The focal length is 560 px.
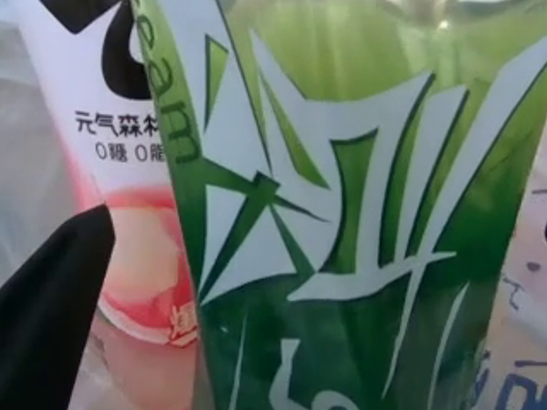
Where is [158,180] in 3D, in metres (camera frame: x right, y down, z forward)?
(-0.027, -0.006, 0.132)

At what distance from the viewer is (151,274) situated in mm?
145

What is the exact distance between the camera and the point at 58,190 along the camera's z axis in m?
0.224

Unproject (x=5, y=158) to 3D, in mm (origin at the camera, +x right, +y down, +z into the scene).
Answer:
(-104, -18, 223)

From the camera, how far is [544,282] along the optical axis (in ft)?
0.504

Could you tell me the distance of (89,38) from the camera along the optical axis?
0.377ft

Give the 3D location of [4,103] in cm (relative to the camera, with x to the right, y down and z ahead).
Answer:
(-9.7, -3.6, 20.9)

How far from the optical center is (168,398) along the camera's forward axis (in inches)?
6.54

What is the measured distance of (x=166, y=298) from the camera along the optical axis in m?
0.148

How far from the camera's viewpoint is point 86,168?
0.135m

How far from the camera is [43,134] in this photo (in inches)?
8.63

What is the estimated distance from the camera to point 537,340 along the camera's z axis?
14.3 centimetres
